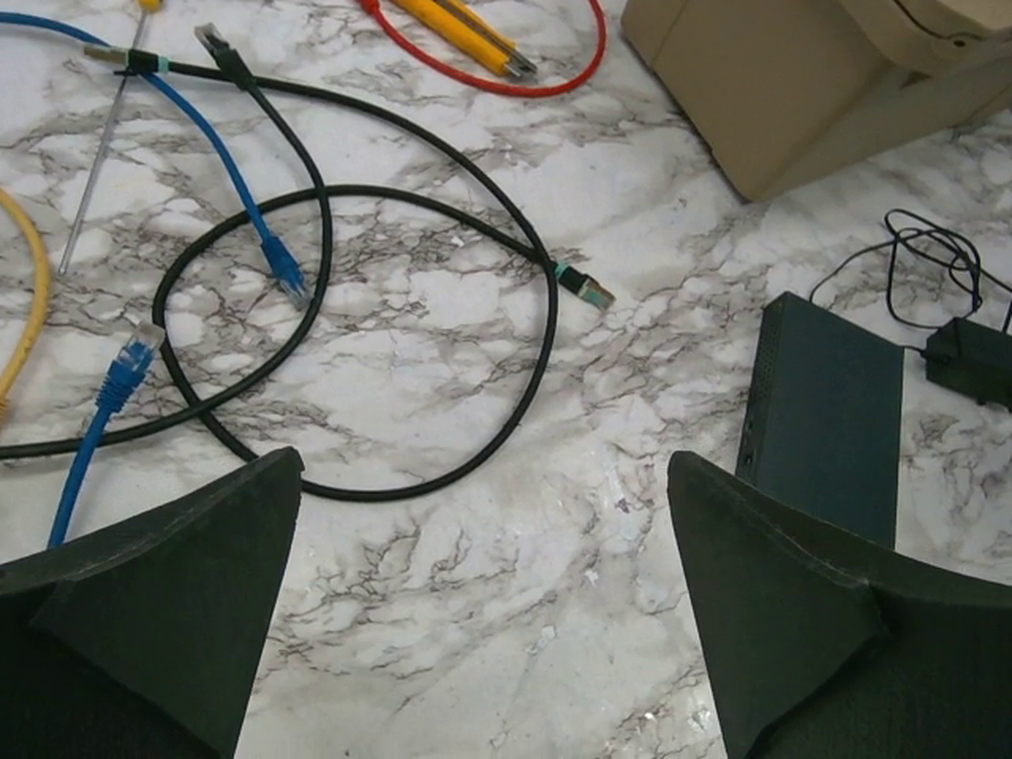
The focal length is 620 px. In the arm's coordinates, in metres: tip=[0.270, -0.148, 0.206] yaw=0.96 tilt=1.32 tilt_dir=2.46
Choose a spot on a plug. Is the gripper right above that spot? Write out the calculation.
Plug: pixel (589, 288)
Spot straight below the gripper: (396, 575)
Offset right in the picture ≈ 0.108 m
Offset up in the picture ≈ 0.181 m
Picture right, in the arm's axes = (cos(yaw), sin(yaw)) = (cos(0.96), sin(0.96)) = (0.574, 0.819)
Picture up, in the arm's axes = (-sin(yaw), cos(yaw)) = (-0.819, 0.574)
Move = offset right * picture right + offset up * picture up = 0.108 * (0.574, 0.819) + 0.181 * (-0.819, 0.574) = (-0.086, 0.192) m
New position = tip + move = (0.270, -0.148) + (-0.086, 0.192) = (0.184, 0.044) m
Length of the move = sqrt((-0.086)^2 + 0.192^2) = 0.210 m
Lined up (within 0.02 m)? 0.210 >= 0.02, so no
